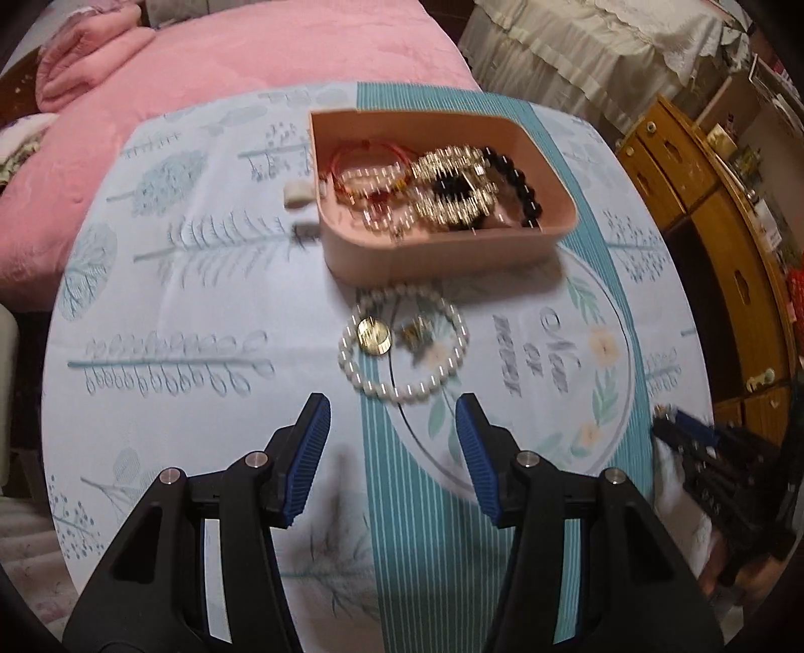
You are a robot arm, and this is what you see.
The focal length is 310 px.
[request] Quick check: how far is the pink tray near <536, 178> from the gold coin charm near <374, 335>? A rough figure will do. Use a full sentence.
[reply] As the crow flies, the pink tray near <536, 178> to the gold coin charm near <374, 335> is 18 cm.
[request] Tell me how far into the scene the gold coin charm near <374, 335> sits, measured from the camera. A rough figure will do. Use a full sentence.
[reply] Relative to the camera, the gold coin charm near <374, 335> sits at a depth of 18 cm.
[request] Do you know how wide the gold coin charm near <374, 335> is? A rough figure will do. Use a full sentence.
[reply] Side to side, the width of the gold coin charm near <374, 335> is about 2 cm.
[request] distance from camera to the small brooch near <415, 334>? A rough figure will do. Use a full sentence.
[reply] Seen from the camera, the small brooch near <415, 334> lies at a depth of 18 cm.
